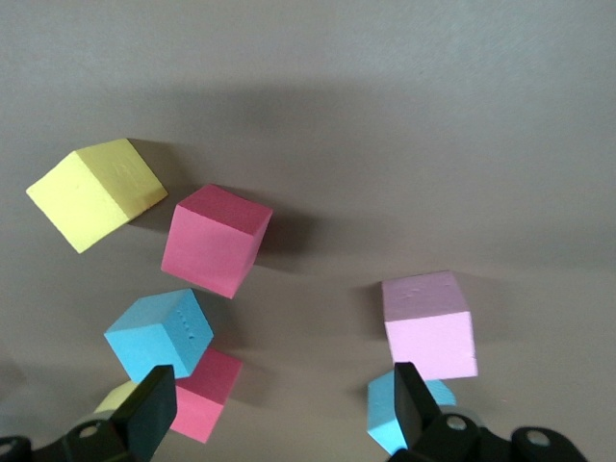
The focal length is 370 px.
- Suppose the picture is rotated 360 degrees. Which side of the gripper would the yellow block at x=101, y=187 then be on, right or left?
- left
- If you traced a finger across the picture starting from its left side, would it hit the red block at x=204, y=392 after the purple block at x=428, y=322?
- no
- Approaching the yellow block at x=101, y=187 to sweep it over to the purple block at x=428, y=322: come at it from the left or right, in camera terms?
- left
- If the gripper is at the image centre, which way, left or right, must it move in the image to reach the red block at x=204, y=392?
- left
